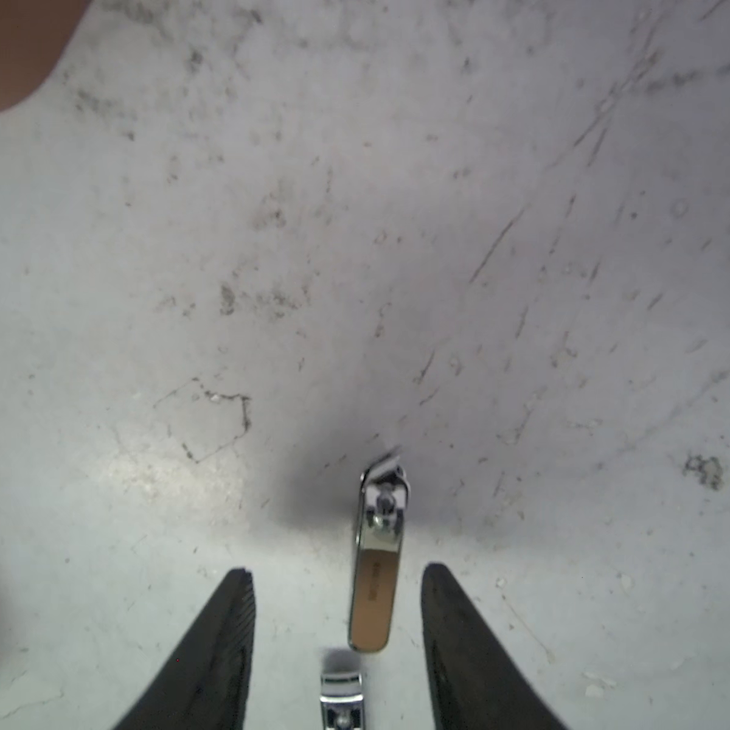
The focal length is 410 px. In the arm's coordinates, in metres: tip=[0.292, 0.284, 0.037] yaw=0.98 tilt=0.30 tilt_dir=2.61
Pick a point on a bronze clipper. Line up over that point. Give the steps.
Bronze clipper: pixel (371, 567)
Going straight down, the gripper lands at: (338, 535)
Offset right in the picture ≈ 0.009 m
Offset up in the picture ≈ -0.004 m
Picture right, in the arm's axes = (cos(yaw), sin(yaw)) = (cos(0.98), sin(0.98)) = (0.557, 0.830)
Picture up, in the arm's axes = (-sin(yaw), cos(yaw)) = (-0.830, 0.557)
Move = offset right · picture right + offset up · picture up = 0.009 · (0.557, 0.830) + (-0.004) · (-0.830, 0.557) = (0.008, 0.005) m
Target = tip + move = (0.292, 0.284) + (0.008, 0.005) = (0.300, 0.289) m
Length of the move = √(0.008² + 0.005²) = 0.009 m
Lined up before the move (within 0.02 m)? 0.009 < 0.02, so yes
